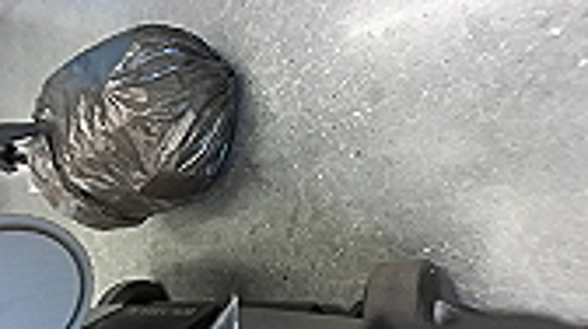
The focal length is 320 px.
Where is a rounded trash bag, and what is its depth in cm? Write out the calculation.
Location: (145, 127)
Endpoints: (94, 46), (173, 206)
Apparent span = sqrt((173 - 94)^2 + (206 - 46)^2) = 178 px
True span ≈ 24.3 cm
Depth = focal length * true span / apparent span = 320 * 24.3 / 178 = 43.7 cm
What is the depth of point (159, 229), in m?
0.69
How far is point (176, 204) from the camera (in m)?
0.49
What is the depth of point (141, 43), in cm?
40.9
